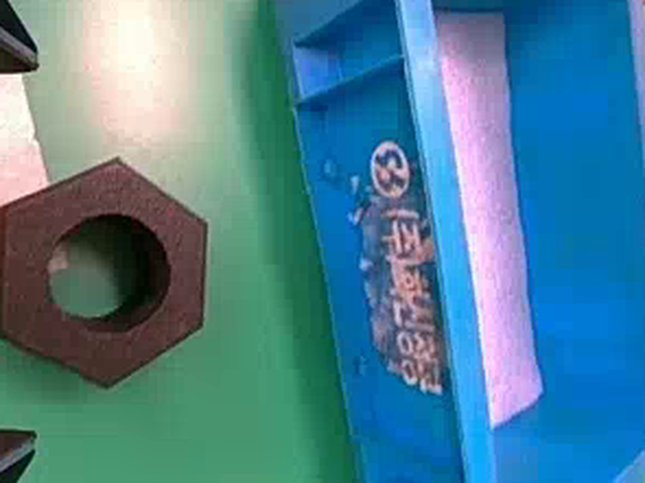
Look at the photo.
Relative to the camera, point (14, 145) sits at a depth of 212 mm.
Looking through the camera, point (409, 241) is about 266 mm away.
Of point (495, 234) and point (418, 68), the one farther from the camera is point (495, 234).
